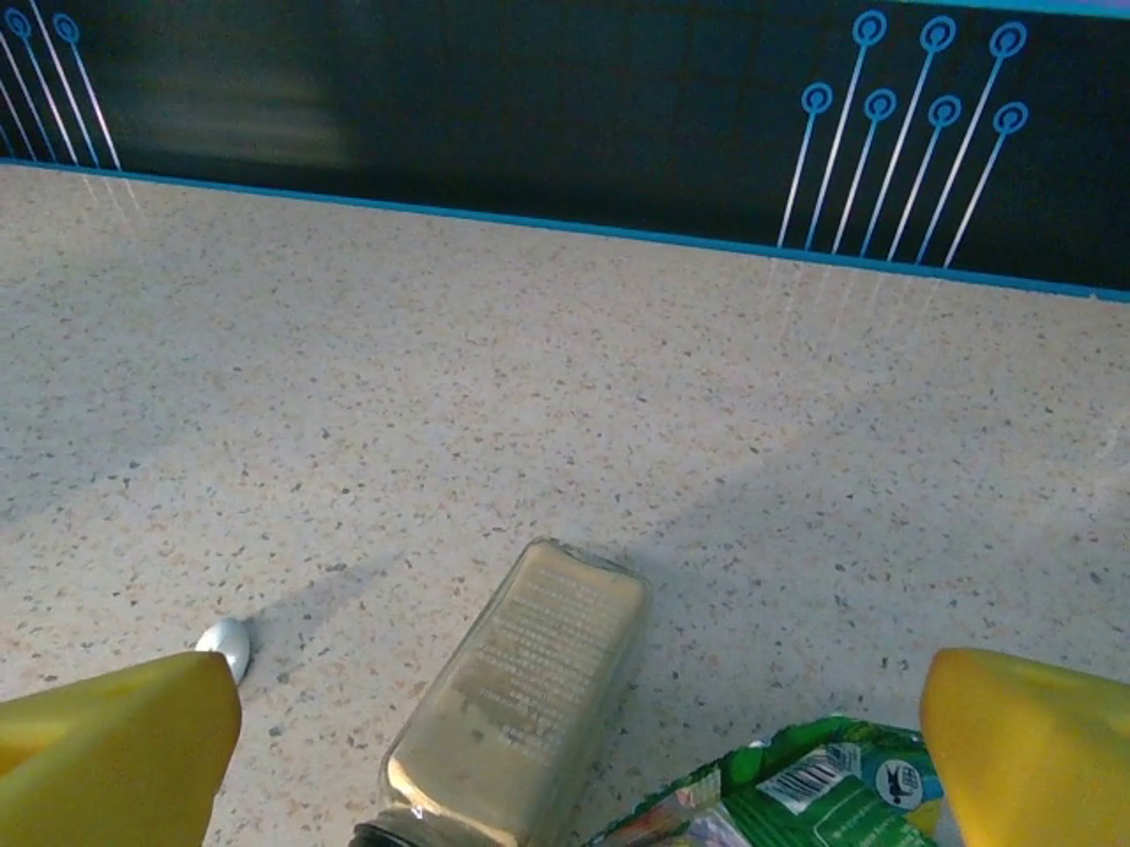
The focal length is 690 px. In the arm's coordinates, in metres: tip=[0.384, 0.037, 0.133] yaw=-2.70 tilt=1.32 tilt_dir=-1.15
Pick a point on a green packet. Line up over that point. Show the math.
Green packet: pixel (795, 796)
Spot straight below the gripper: below the picture
Gap right in the picture ~ 0.055 m
Gap up in the picture ~ 0.016 m
Picture right, in the arm's axes = (cos(yaw), sin(yaw)) = (cos(-2.70), sin(-2.70)) = (-0.904, -0.427)
Picture up, in the arm's axes = (-sin(yaw), cos(yaw)) = (0.427, -0.904)
Move = gap right * picture right + gap up * picture up = 0.055 * (-0.904, -0.427) + 0.016 * (0.427, -0.904) = (-0.043, -0.038) m
Goal = tip + move = (0.384, 0.037) + (-0.043, -0.038) = (0.341, -0.001) m
Distance to move = sqrt((-0.043)**2 + (-0.038)**2) = 0.057 m
Lined up to begin with (within 0.02 m)? 0.057 >= 0.02, so no
